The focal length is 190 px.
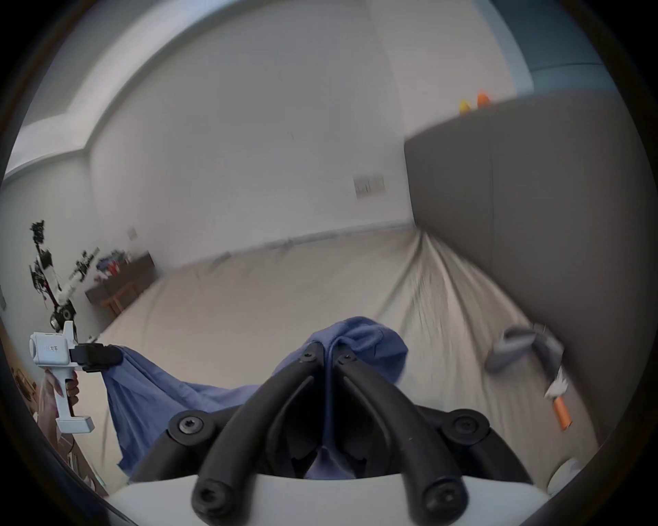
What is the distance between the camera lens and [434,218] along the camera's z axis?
2.652 ft

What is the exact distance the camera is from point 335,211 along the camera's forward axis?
1169mm

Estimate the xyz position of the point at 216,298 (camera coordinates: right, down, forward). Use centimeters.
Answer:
(-54.2, 16.9, 82.5)

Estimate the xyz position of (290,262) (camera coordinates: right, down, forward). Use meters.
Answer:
(-0.209, -0.006, 1.028)

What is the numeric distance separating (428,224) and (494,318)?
638 millimetres

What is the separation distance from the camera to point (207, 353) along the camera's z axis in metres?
0.50

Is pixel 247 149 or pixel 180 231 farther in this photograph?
pixel 180 231

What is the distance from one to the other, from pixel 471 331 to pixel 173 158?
1.89m

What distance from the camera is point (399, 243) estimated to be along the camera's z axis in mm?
934

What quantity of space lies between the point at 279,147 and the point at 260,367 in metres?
1.13

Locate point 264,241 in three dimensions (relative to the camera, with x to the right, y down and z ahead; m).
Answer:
(-0.438, -0.151, 1.272)

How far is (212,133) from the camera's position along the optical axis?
95.3cm

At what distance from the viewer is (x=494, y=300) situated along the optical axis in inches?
16.48

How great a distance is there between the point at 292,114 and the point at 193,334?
1237 mm

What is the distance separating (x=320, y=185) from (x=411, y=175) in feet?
1.75

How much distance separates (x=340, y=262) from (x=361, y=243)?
22.6 cm

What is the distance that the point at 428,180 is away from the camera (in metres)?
0.76

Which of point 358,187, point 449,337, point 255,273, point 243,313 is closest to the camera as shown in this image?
point 449,337

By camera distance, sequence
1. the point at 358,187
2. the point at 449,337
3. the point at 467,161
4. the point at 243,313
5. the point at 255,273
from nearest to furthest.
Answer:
the point at 449,337
the point at 467,161
the point at 243,313
the point at 255,273
the point at 358,187

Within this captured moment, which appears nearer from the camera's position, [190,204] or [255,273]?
[255,273]

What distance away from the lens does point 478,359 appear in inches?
11.66

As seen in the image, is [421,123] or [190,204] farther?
[190,204]

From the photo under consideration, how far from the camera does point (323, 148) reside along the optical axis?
1.01 meters
